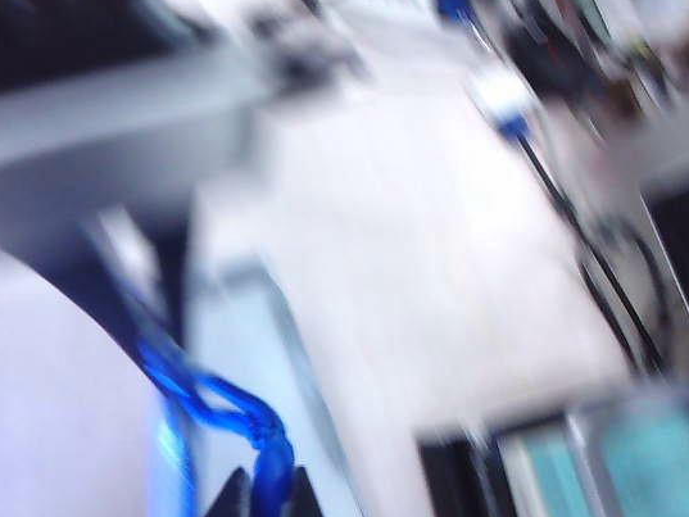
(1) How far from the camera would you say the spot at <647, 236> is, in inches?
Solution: From where the picture was taken, the spot at <647, 236> is about 22.1 inches away.
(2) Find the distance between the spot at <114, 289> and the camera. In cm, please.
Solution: Looking through the camera, the spot at <114, 289> is about 16.6 centimeters away.
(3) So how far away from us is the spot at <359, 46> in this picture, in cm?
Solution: The spot at <359, 46> is at a depth of 56.0 centimeters.
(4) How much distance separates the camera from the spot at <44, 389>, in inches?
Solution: Along the camera's viewing axis, the spot at <44, 389> is 14.1 inches out.
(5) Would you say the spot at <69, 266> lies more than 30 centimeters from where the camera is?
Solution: No
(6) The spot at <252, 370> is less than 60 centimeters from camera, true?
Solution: Yes
